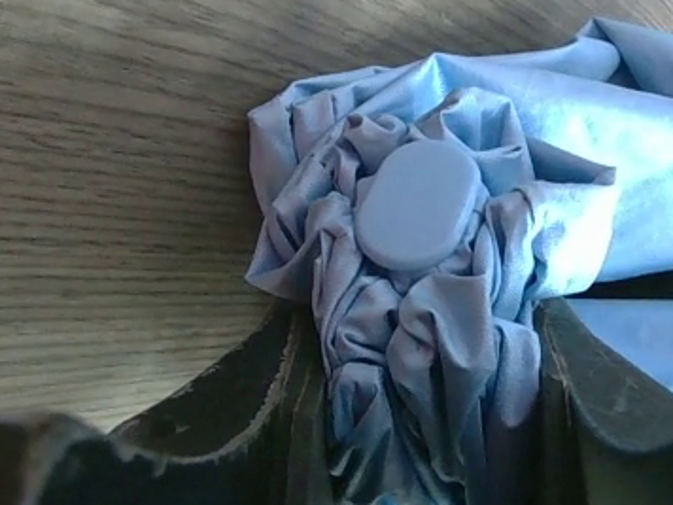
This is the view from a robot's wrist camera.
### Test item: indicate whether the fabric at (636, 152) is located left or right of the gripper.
right

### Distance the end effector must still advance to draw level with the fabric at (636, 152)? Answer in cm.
3.1 centimeters

